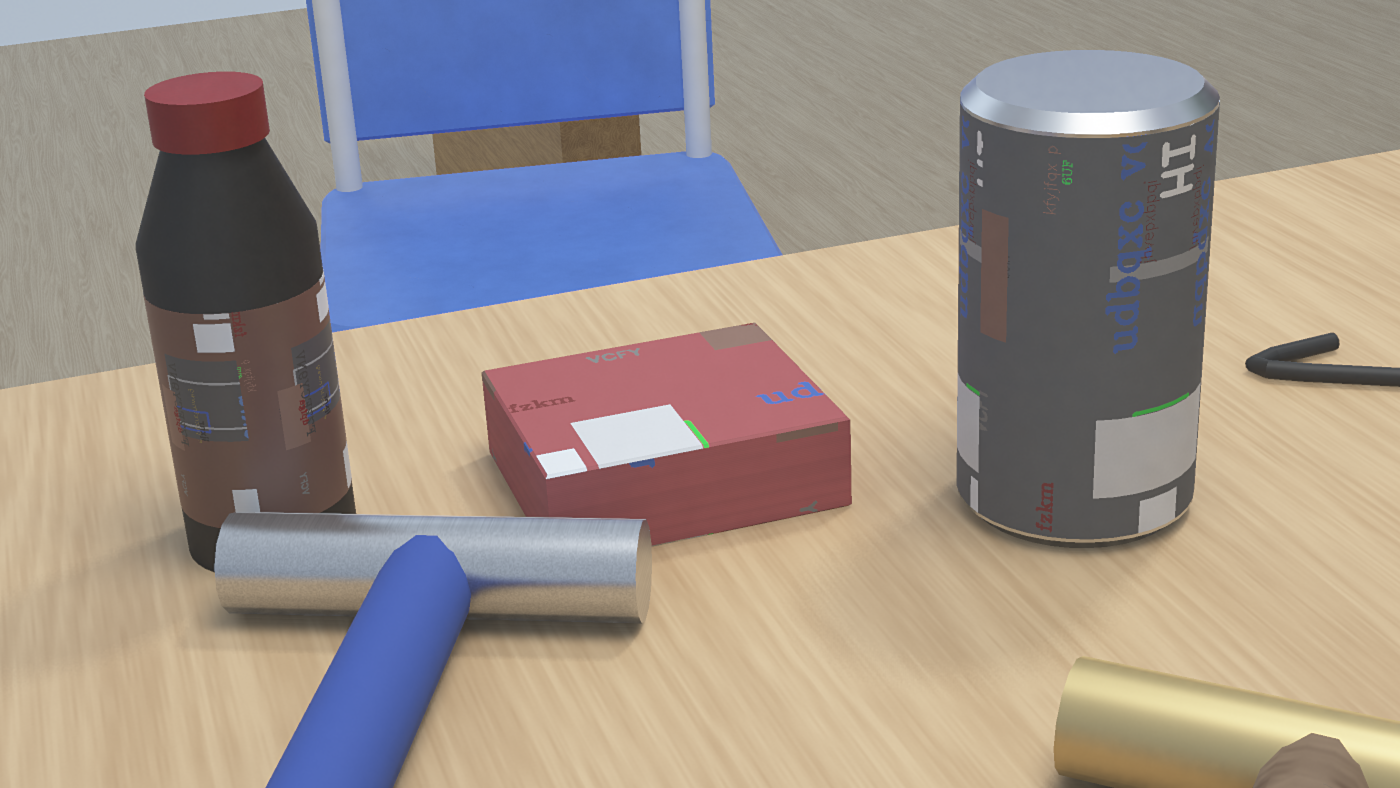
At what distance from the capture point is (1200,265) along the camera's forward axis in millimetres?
513

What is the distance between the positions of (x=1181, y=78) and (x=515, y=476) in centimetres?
21.5

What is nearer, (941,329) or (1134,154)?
(1134,154)

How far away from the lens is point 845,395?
632mm

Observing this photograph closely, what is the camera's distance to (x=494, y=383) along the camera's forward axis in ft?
1.918

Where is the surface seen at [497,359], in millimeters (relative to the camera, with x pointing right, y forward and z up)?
(-68, 671, 12)

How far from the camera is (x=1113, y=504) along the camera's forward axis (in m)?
0.527

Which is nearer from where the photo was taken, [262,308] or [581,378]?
[262,308]

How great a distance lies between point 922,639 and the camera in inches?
19.67

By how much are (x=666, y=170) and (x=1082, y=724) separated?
5.683 feet

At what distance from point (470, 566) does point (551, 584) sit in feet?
0.070

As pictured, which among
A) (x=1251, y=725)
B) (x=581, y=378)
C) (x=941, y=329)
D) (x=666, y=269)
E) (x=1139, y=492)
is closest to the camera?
(x=1251, y=725)

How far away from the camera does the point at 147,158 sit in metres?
3.779

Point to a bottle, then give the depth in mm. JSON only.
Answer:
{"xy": [237, 314], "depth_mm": 512}

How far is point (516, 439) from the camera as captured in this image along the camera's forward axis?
0.559 metres

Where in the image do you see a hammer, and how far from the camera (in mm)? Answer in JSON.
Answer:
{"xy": [414, 610], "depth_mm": 477}

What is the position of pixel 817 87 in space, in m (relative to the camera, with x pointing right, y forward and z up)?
(0.237, 4.000, 0.618)

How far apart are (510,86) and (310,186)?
1.557 metres

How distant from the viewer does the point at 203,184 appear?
0.504 m
